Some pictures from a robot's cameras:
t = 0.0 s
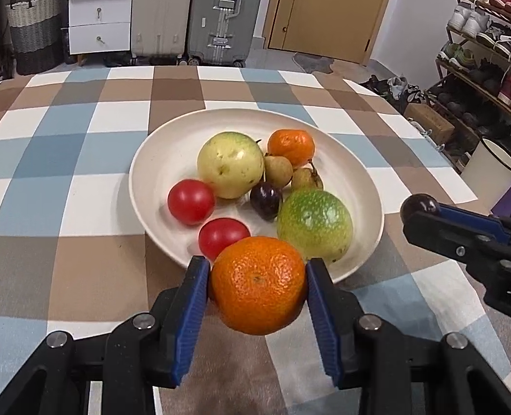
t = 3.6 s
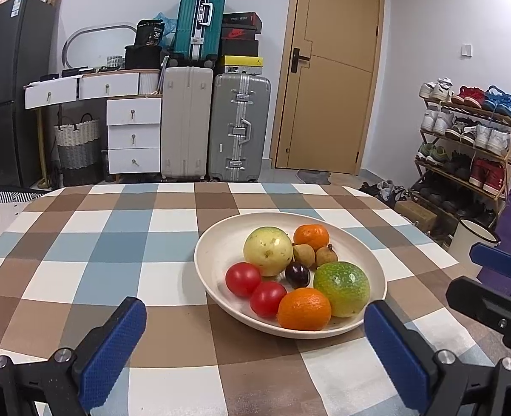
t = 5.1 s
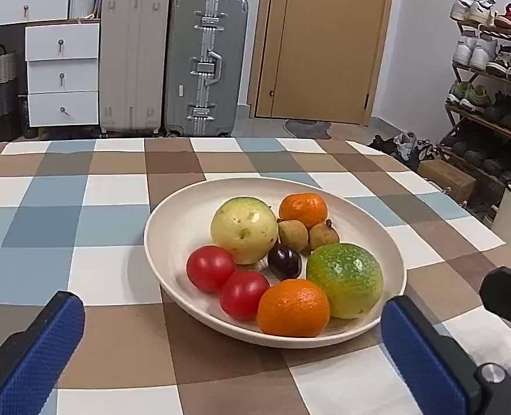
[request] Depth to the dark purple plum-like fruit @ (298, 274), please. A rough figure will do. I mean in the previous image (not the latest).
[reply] Depth: 9 inches.
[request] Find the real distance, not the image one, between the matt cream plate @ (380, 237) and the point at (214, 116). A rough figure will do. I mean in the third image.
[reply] Around 56 inches, point to point.
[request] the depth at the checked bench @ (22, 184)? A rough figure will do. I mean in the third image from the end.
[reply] Maybe 8 inches.
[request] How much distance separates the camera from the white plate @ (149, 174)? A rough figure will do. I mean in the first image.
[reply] Around 9 inches.
